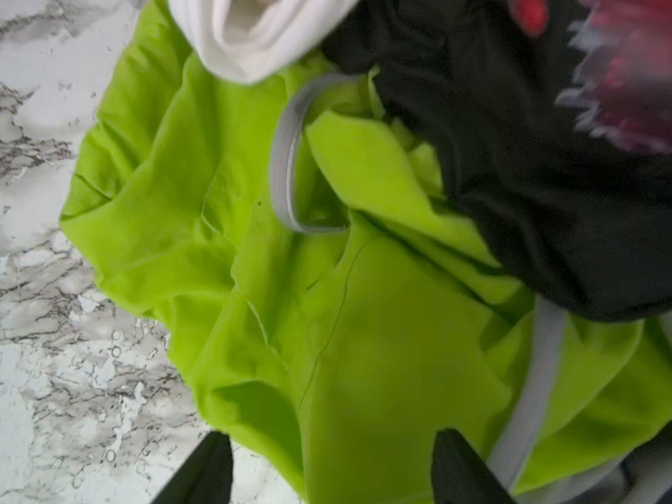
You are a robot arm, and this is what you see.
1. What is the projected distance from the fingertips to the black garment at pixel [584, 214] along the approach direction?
2.6 centimeters
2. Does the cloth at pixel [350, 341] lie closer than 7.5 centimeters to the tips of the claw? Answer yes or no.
yes
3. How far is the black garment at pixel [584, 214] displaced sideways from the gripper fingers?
right by 6.5 centimeters
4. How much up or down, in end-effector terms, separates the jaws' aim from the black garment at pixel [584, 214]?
up by 4.9 centimeters
